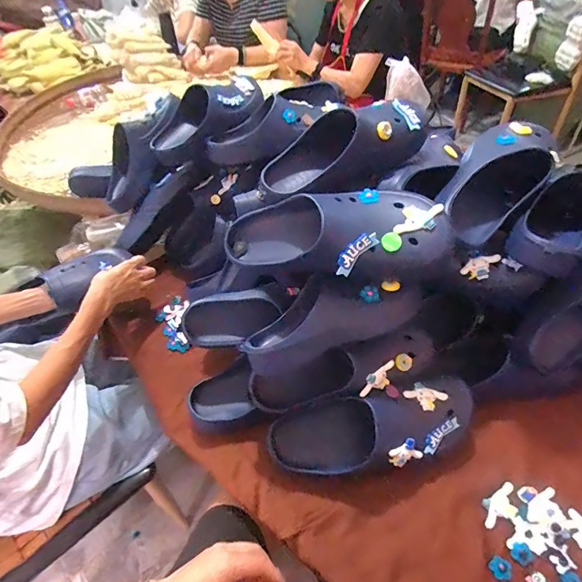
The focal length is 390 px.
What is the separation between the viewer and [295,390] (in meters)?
0.560

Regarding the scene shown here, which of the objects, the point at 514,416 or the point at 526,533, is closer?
the point at 526,533

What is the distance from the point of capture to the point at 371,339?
53.4 cm

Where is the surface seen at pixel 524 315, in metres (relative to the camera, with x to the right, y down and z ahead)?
(0.344, 0.036, 0.580)

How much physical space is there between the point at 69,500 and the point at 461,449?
2.332 feet

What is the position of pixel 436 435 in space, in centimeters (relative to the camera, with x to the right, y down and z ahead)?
(20.6, 20.5, 55.9)

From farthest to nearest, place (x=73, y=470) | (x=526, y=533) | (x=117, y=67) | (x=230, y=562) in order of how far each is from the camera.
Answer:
(x=117, y=67), (x=73, y=470), (x=526, y=533), (x=230, y=562)

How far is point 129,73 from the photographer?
5.812ft

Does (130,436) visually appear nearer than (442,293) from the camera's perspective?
No

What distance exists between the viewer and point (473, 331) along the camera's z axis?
1.951 ft

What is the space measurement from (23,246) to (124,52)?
3.181 feet

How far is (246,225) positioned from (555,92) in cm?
228.4

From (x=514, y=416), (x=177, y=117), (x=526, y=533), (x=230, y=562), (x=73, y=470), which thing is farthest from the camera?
(x=177, y=117)

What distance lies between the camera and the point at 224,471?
61.6 centimetres

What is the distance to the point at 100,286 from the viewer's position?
69.4 cm

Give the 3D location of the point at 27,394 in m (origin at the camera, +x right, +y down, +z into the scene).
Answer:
(-0.397, 0.155, 0.593)

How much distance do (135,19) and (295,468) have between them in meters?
2.314

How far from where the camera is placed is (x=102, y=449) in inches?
29.97

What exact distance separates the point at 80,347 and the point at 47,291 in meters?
0.237

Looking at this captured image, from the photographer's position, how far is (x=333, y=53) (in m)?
1.583

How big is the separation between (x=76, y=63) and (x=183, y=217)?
1.442 metres

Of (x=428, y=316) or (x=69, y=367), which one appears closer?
(x=428, y=316)

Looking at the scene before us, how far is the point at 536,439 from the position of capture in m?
0.597
